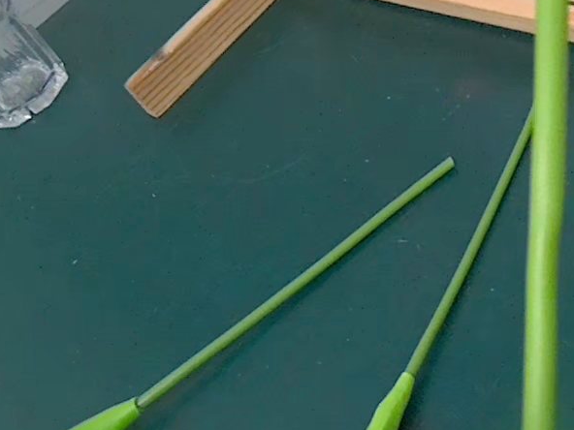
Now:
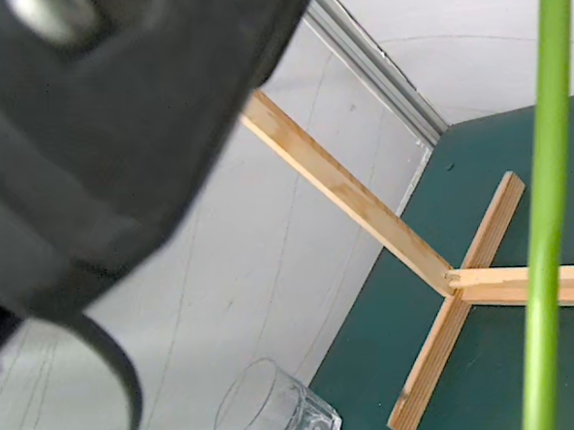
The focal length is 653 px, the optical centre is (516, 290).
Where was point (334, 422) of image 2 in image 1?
[54, 75]
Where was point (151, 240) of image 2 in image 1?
moved
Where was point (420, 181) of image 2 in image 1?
out of view
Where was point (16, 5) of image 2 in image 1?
out of view
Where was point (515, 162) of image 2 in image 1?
out of view
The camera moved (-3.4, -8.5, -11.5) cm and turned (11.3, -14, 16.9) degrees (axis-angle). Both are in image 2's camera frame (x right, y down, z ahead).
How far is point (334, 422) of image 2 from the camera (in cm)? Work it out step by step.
In image 1: (54, 75)
Lens distortion: small, but non-square pixels can throw off triangulation
Estimated depth ~ 65.1 cm
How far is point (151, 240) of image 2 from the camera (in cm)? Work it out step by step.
In image 1: it moved, so can't triangulate
Estimated depth ~ 7.2 cm
